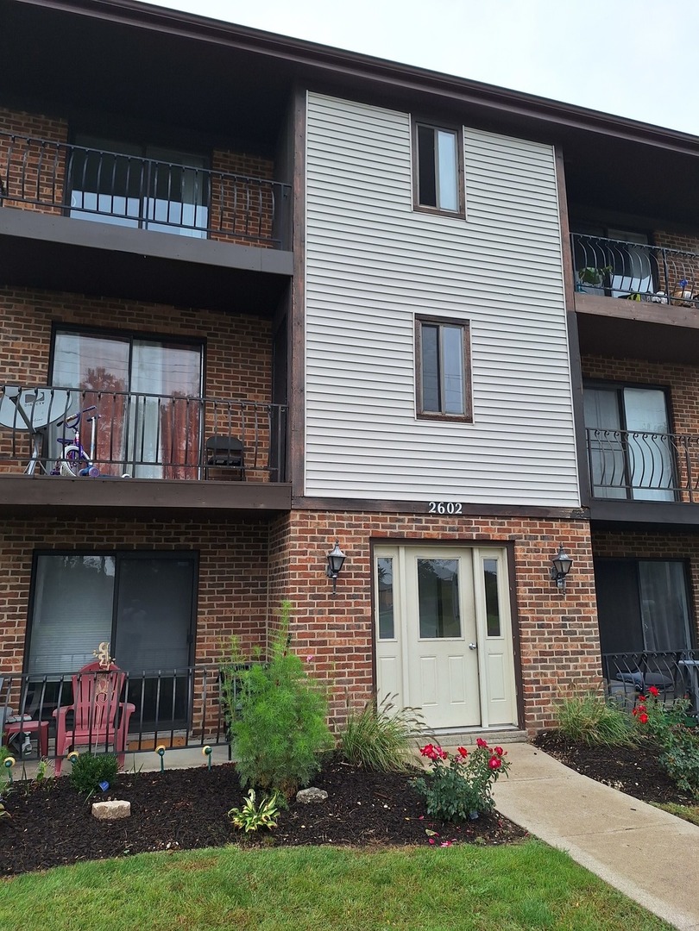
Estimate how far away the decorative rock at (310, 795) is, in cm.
548.4
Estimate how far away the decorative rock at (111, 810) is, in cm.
503.9
